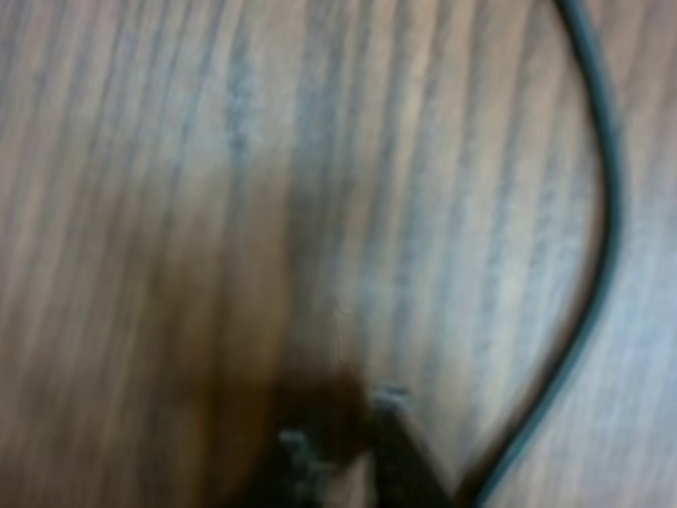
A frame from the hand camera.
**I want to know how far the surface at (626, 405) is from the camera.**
Approximately 4.2 in

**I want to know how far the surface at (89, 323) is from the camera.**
Approximately 3.6 in

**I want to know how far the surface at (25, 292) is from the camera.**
Approximately 3.6 in

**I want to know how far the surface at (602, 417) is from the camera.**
Approximately 4.2 in

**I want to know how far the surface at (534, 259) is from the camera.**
Approximately 4.0 in

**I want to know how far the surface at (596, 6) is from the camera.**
Approximately 3.8 in

